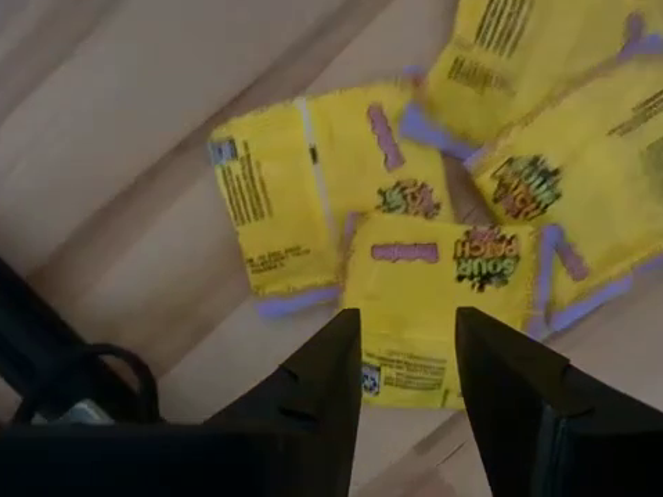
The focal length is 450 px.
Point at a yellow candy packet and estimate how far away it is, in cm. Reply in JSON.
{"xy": [600, 169], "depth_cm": 15.6}
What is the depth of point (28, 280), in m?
0.181
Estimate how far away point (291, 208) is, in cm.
16.3
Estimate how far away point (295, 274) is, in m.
0.170
